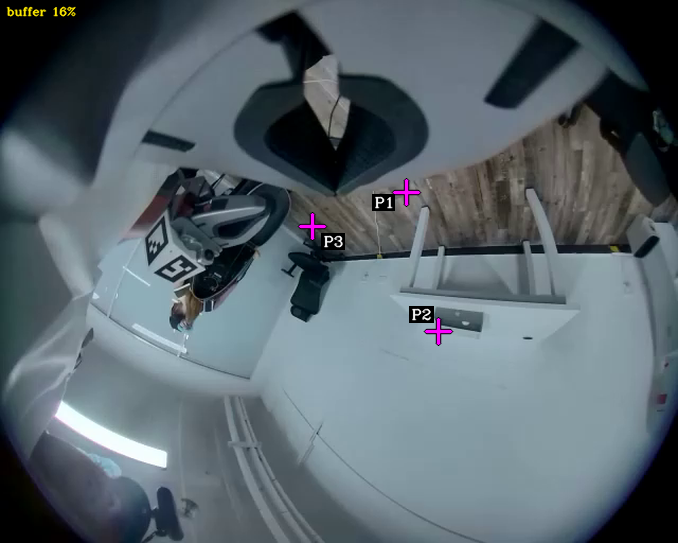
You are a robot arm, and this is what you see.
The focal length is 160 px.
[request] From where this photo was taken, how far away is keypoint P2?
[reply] 42.7 in
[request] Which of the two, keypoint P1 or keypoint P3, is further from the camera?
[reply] Keypoint P3
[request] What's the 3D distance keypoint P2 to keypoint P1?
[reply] 42.9 in
